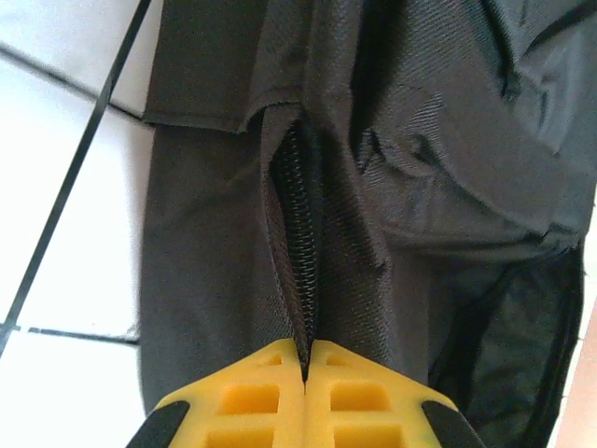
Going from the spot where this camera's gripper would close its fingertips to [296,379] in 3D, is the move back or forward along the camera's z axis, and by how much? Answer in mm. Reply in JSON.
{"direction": "back", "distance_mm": 23}

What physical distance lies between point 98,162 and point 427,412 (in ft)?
0.514

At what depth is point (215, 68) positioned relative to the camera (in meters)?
0.148

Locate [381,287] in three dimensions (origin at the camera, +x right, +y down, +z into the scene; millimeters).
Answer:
(21, 16, 94)

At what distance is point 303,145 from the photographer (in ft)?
0.296

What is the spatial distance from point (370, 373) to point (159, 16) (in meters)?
0.173

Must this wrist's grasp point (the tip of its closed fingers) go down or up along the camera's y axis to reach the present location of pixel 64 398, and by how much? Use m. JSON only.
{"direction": "down", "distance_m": 0.043}

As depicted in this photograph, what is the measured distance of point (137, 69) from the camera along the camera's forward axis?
16.3 centimetres

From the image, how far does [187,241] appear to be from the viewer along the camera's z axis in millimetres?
158

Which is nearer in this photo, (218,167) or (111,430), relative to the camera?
(218,167)

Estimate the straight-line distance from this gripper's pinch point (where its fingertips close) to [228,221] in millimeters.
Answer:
74

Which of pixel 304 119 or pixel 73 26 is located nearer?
pixel 304 119

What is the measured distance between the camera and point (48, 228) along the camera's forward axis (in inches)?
5.94

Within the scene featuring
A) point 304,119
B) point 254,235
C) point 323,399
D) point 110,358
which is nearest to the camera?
point 323,399

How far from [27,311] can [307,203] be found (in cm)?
13.5

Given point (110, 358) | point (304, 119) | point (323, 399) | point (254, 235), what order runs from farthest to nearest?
point (110, 358), point (254, 235), point (304, 119), point (323, 399)

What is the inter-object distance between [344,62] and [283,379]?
0.074 meters

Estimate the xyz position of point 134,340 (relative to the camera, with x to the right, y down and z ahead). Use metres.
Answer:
(-0.079, 0.056, 0.179)

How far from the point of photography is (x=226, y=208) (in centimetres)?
15.3

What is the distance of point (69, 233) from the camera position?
6.14 inches

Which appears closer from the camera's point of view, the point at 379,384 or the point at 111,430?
the point at 379,384

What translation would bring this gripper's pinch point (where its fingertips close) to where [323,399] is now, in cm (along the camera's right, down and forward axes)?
(0.3, -0.4, -2.9)

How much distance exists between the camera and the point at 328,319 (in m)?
0.099

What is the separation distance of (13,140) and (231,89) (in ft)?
0.282

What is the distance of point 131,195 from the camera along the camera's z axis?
6.64 inches

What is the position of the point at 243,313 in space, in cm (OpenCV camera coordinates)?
(-2.0, 3.4, 14.3)

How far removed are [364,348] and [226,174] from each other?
92 millimetres
